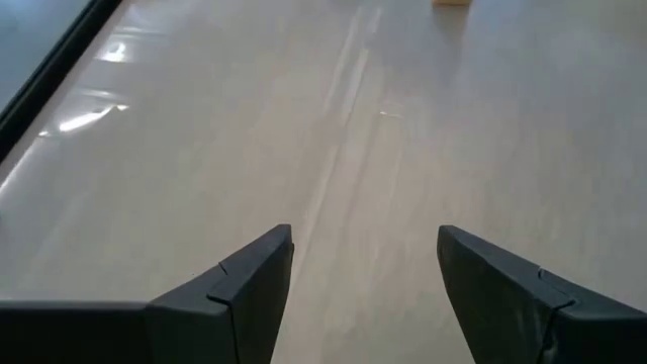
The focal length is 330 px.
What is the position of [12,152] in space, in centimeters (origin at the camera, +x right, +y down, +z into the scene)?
(-36.0, -3.8, 37.2)

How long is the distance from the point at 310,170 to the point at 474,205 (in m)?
0.14

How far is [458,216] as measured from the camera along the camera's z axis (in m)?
0.26

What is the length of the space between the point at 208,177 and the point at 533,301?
297 millimetres

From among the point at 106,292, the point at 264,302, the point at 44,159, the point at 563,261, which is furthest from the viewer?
the point at 44,159

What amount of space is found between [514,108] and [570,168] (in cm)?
6.9

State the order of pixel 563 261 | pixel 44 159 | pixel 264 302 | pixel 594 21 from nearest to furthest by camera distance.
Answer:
pixel 264 302, pixel 563 261, pixel 594 21, pixel 44 159

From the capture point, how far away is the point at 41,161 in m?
0.36

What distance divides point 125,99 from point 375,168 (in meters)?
0.30

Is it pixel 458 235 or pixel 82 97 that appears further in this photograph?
pixel 82 97

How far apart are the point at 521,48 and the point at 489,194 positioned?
6.31 inches

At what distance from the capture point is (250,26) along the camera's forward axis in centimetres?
39.0

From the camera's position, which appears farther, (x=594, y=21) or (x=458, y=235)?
(x=594, y=21)

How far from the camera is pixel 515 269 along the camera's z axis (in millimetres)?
72

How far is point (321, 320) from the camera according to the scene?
248 millimetres

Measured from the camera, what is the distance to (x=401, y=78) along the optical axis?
324mm

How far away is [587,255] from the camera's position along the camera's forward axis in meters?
0.23

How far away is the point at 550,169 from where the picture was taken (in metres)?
0.26

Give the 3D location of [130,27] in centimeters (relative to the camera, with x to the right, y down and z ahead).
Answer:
(-25.8, -20.8, 42.7)

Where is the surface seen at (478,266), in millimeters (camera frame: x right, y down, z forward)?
(37, 20, 79)

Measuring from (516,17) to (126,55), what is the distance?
1.478 feet

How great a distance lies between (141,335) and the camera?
0.04 m

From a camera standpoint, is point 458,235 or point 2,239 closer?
point 458,235
